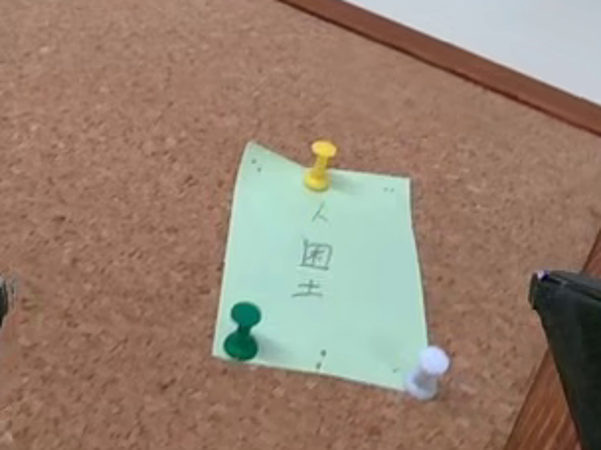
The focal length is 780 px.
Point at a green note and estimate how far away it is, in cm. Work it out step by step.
Location: (323, 261)
Edges: (225, 250), (420, 281)
Apparent size = √((420 - 225)² + (281 - 250)²) = 197 px
Actual size ≈ 5.1 cm
Distance from the camera = focal length × actual size / apparent size = 780 × 5.1 / 197 = 20.2 cm
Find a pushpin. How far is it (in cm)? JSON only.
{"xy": [317, 176], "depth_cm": 22.3}
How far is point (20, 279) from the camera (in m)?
0.183
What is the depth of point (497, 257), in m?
0.212
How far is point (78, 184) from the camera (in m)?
0.211
